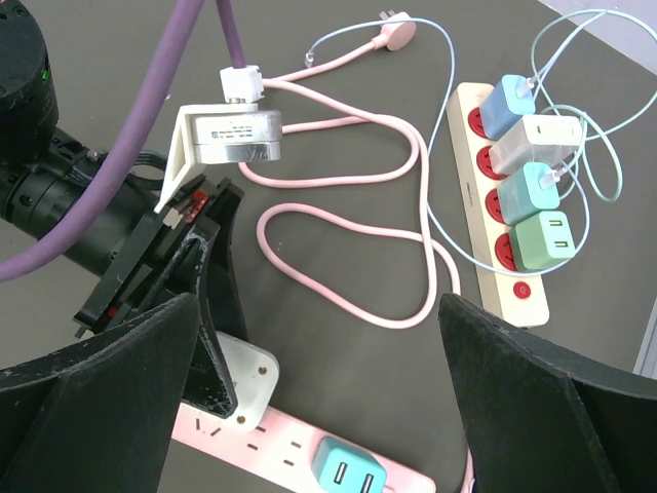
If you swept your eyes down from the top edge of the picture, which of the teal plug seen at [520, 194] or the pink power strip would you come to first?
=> the teal plug
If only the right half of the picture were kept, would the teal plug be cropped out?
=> no
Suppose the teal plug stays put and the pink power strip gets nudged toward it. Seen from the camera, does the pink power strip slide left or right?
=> right
